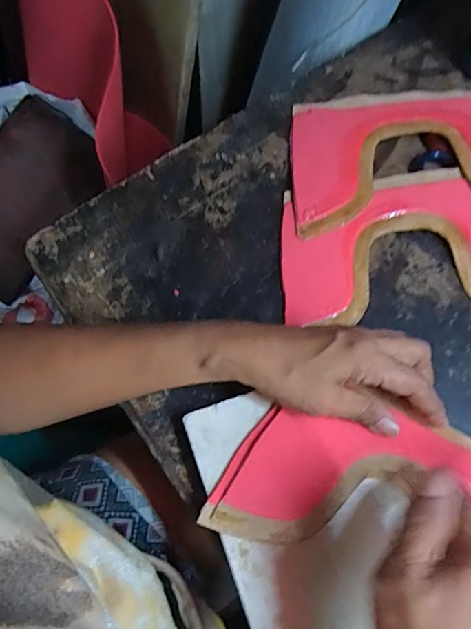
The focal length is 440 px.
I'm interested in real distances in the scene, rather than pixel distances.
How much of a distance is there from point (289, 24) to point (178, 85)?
139 mm

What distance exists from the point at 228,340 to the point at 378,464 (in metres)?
0.133

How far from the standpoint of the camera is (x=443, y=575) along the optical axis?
0.188m

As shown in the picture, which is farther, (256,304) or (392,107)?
(392,107)

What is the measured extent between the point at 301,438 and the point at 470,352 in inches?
6.33

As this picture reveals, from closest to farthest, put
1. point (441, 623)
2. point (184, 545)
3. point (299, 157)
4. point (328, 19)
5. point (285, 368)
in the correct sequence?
1. point (441, 623)
2. point (285, 368)
3. point (184, 545)
4. point (299, 157)
5. point (328, 19)

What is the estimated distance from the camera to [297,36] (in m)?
0.511

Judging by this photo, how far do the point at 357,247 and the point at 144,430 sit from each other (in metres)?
0.229

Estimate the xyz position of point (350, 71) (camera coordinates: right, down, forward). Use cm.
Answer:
(10.9, -22.9, 46.5)

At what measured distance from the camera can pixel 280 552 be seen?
10.73 inches

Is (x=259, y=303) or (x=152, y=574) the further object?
(x=259, y=303)

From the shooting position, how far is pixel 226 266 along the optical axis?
376mm

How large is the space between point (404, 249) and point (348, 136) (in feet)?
0.382

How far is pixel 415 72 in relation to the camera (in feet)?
1.520

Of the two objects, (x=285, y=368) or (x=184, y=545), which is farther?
(x=184, y=545)

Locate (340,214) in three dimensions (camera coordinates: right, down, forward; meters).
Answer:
(0.087, -0.081, 0.390)

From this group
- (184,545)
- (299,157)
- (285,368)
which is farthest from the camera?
(299,157)

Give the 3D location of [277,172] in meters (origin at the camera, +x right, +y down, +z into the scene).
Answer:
(0.036, -0.124, 0.418)

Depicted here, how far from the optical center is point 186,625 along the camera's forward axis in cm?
32.0

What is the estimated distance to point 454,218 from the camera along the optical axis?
392 millimetres

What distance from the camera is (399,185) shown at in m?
0.400

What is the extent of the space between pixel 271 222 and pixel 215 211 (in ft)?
0.163

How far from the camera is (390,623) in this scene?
18.7 cm
